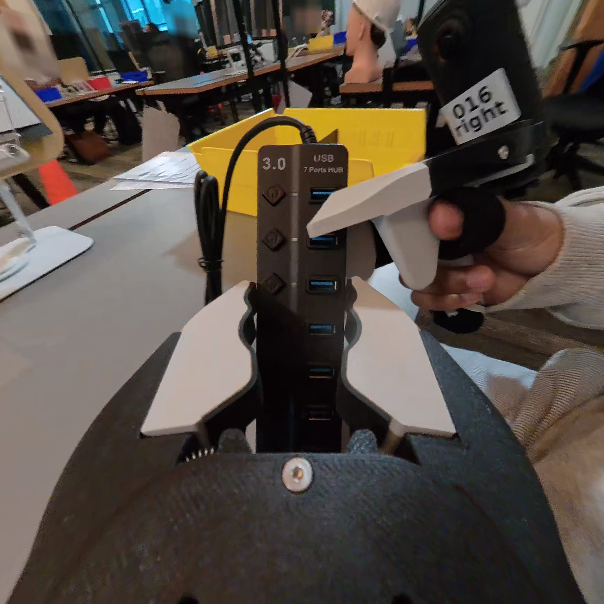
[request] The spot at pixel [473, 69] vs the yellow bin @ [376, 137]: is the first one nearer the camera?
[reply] Yes
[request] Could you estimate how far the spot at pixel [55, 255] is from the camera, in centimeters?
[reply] 39.2 centimeters
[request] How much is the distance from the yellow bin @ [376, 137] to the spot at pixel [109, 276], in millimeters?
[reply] 458 millimeters
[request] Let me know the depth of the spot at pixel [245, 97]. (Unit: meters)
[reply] 4.161 meters
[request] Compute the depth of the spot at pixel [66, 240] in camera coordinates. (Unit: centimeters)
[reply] 42.5 centimeters
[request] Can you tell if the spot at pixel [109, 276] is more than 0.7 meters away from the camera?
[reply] No
